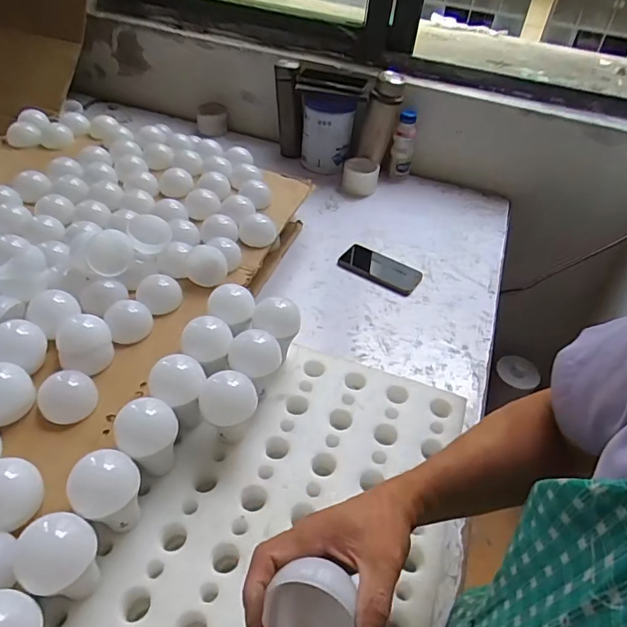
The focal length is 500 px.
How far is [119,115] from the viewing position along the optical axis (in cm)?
149.8

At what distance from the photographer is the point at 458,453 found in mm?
423

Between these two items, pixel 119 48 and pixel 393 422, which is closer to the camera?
pixel 393 422

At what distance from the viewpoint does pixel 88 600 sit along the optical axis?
486 mm

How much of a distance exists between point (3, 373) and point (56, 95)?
109.3cm

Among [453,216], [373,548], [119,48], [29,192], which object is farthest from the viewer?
[119,48]

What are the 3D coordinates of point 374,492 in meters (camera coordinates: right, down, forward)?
(0.047, 0.138, 0.385)

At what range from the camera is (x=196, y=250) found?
790 millimetres

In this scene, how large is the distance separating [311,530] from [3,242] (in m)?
0.712

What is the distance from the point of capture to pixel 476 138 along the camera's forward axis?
1266 mm

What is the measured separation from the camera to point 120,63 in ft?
5.170

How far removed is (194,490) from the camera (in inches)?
22.72

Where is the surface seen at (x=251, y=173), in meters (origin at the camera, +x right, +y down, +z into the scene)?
(-0.126, -0.285, 1.011)

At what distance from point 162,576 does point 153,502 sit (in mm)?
80

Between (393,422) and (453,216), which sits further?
(453,216)

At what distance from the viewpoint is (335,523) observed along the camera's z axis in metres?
0.353

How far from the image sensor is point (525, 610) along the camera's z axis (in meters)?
0.303

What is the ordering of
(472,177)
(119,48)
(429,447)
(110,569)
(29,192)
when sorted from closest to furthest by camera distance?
(110,569)
(429,447)
(29,192)
(472,177)
(119,48)

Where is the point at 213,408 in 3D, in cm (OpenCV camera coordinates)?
(-11.3, 10.7, 56.2)

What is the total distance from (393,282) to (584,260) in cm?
56.3

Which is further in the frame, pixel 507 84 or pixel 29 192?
pixel 507 84

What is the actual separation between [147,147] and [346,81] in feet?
1.689

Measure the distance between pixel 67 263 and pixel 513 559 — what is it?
69.9 centimetres
